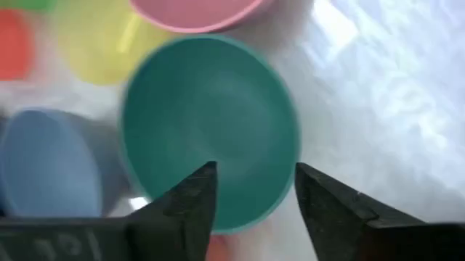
How far in front of the tool tip does the green bowl near (208,112) sit along the tool axis, ignoring sideways offset (mm)? Answer: 146
From the jaws, how far left or right is the green bowl near (208,112) (mm)? Count right as positive. Answer: -37
